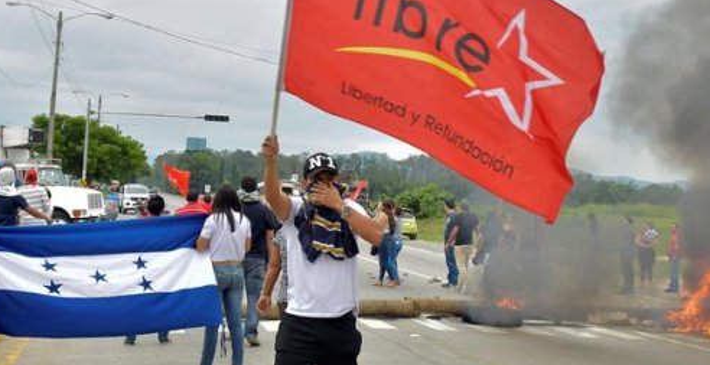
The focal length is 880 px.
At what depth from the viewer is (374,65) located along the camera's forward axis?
5570 millimetres

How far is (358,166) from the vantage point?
5449cm

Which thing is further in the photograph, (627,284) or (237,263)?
(627,284)

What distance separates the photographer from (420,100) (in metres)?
5.62

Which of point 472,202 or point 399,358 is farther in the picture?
point 472,202

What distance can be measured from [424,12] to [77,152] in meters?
78.7

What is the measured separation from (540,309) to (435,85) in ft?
24.9

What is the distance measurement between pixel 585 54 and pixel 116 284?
4.28 meters

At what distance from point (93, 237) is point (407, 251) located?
82.1 ft

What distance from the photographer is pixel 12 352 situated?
8.88 metres

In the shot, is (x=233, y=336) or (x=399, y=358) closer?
(x=233, y=336)

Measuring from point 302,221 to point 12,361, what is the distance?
5049 mm

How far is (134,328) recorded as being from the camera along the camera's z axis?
297 inches

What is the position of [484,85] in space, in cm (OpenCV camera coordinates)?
(85, -64, 583)

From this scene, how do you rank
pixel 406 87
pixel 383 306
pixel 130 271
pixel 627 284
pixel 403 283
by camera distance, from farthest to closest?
pixel 403 283, pixel 627 284, pixel 383 306, pixel 130 271, pixel 406 87

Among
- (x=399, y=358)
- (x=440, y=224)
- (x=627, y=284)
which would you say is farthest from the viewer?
(x=440, y=224)

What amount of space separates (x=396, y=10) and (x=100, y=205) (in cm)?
2256

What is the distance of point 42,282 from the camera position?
24.3 ft

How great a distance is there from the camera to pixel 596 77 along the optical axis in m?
6.19

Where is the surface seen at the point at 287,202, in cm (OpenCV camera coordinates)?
(-35, 10, 457)

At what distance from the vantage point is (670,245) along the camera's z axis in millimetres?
18331

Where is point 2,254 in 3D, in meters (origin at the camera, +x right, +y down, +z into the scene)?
(-2.89, 0.59, 7.33)

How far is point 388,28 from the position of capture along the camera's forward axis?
5.69 meters
